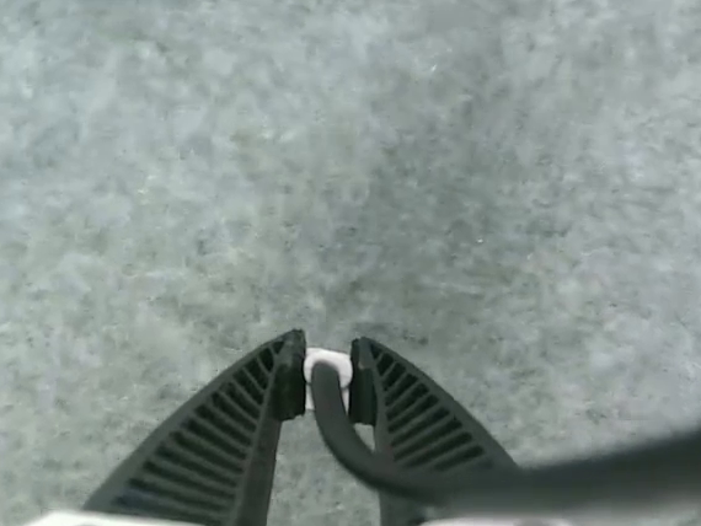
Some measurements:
I want to know how far the plug at <326, 380> is from the camera. A rough figure will do. Tell me briefly.
Somewhere near 12 centimeters.

Report the depth value at the surface at <379, 372>. A rough figure will do. Tell me briefly.
Looks like 12 centimeters.

So is the surface at <415, 116> further from the camera than 30 centimeters, would you say?
No

